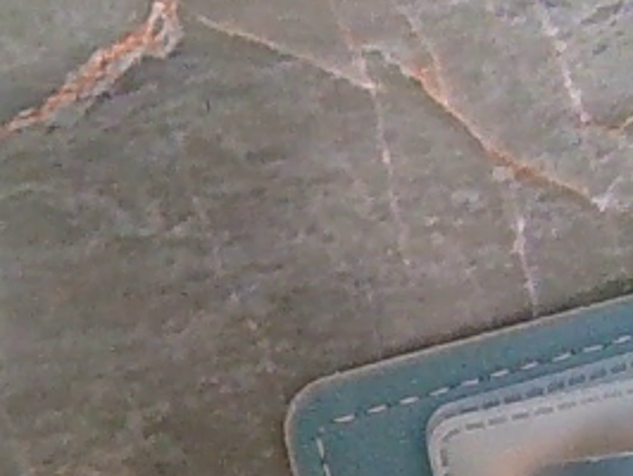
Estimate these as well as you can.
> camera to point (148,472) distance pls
The range from the camera to point (148,472) is 84 millimeters.
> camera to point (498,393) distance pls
The range from the camera to point (498,393) is 87 millimeters.
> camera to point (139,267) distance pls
The range from the camera to point (139,267) is 83 millimeters.
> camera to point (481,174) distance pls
The range from the camera to point (481,174) is 88 millimeters.
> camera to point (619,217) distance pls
The range from the camera to point (619,217) is 91 millimeters.
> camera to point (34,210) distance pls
The range from the camera to point (34,210) is 81 millimeters.
